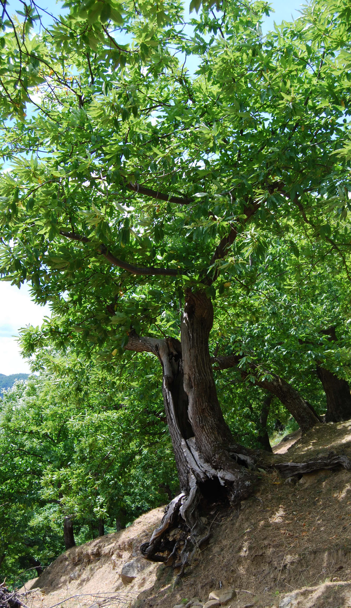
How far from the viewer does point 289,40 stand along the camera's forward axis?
221 inches

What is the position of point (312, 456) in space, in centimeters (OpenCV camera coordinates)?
(233, 259, 690)

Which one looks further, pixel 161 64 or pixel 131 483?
pixel 131 483

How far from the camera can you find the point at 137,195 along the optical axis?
6695 mm

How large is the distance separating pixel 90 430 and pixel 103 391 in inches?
49.7

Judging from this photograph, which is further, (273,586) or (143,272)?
(143,272)

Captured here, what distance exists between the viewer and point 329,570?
3.96 meters

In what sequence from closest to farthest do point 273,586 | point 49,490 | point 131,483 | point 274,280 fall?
point 273,586, point 274,280, point 49,490, point 131,483

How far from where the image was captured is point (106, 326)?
6938 millimetres

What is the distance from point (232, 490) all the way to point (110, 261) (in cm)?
371

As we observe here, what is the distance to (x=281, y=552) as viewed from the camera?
458cm

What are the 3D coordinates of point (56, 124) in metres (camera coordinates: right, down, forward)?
(-1.48, -2.23, 5.07)

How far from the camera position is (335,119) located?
5.29m

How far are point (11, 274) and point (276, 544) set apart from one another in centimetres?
465

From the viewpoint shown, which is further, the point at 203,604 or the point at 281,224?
the point at 281,224

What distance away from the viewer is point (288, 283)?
397 inches

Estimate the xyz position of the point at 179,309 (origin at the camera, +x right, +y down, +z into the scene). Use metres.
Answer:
(0.07, 0.10, 7.39)

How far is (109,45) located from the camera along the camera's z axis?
3113mm

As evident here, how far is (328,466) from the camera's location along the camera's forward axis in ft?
19.7

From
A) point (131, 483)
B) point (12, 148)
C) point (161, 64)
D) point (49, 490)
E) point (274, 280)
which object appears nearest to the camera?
point (161, 64)

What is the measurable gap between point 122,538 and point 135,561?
181 centimetres

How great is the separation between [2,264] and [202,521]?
446 cm

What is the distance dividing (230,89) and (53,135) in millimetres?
2103
